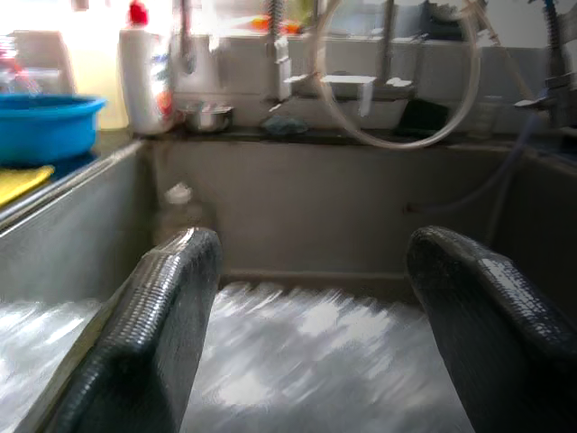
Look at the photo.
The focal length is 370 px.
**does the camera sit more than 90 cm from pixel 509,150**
no

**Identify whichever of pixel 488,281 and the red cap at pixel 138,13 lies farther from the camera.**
red cap at pixel 138,13

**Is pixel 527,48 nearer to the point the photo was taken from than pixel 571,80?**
no

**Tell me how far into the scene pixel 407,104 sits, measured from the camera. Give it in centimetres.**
54.4

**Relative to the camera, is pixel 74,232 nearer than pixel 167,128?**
yes

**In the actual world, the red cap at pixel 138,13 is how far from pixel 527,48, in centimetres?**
54.1

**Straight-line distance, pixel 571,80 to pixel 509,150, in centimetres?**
16.5

